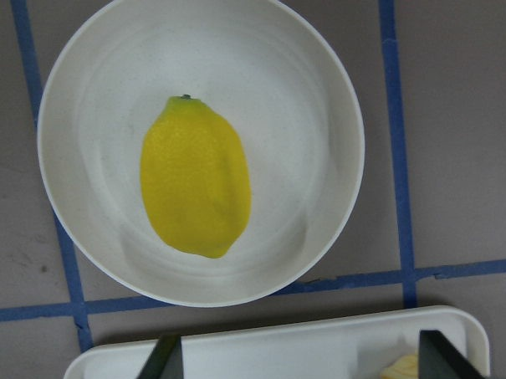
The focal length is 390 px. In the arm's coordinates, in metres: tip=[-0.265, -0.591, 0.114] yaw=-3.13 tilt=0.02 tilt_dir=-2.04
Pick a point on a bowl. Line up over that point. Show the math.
Bowl: pixel (249, 58)
Going straight down, the gripper lands at: (287, 279)
Offset right in the picture ≈ -0.019 m
Offset up in the picture ≈ 0.140 m
Picture right, in the arm's axes = (cos(yaw), sin(yaw)) = (cos(-3.13), sin(-3.13)) = (-1.000, -0.012)
Picture up, in the arm's axes = (-sin(yaw), cos(yaw)) = (0.012, -1.000)
Move = offset right × picture right + offset up × picture up = -0.019 × (-1.000, -0.012) + 0.140 × (0.012, -1.000) = (0.021, -0.140) m
Goal = tip + move = (-0.265, -0.591) + (0.021, -0.140) = (-0.244, -0.731) m
Distance to move = √(0.021² + (-0.140)²) = 0.142 m
Lined up to begin with (within 0.02 m)? 0.142 ≥ 0.02, so no
